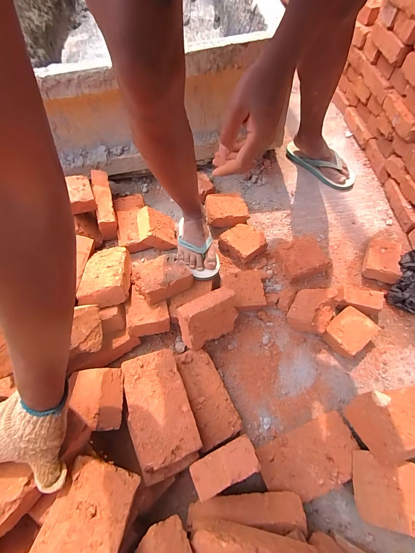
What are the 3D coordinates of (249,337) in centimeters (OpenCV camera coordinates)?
(11.0, 15.9, 69.4)

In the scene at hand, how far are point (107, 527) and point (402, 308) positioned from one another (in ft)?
2.508

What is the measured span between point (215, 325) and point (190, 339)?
0.068 meters

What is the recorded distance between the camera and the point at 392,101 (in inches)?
31.92

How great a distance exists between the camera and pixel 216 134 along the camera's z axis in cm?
86.9

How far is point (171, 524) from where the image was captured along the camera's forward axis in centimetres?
38.0

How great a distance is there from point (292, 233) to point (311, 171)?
0.937 feet

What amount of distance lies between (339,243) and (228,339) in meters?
0.456

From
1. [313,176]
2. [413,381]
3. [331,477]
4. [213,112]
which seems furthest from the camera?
[313,176]

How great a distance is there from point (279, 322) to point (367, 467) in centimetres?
33.5

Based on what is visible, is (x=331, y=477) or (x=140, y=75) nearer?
(x=140, y=75)

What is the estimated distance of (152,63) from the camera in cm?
35.3

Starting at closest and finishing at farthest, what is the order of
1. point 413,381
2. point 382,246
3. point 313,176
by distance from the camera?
1. point 413,381
2. point 382,246
3. point 313,176

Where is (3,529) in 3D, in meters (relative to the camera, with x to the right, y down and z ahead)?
(-0.266, 0.329, 0.348)

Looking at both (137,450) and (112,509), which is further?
(137,450)

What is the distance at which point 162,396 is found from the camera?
49.9 cm

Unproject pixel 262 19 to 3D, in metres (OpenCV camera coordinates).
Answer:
(0.153, -0.709, 0.737)

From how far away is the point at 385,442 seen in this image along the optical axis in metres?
0.445

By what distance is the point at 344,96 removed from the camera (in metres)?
1.053

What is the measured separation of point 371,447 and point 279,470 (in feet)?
0.551

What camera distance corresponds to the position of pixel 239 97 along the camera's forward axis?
0.327 meters

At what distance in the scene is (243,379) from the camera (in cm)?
64.0

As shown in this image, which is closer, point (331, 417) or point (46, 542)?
point (46, 542)
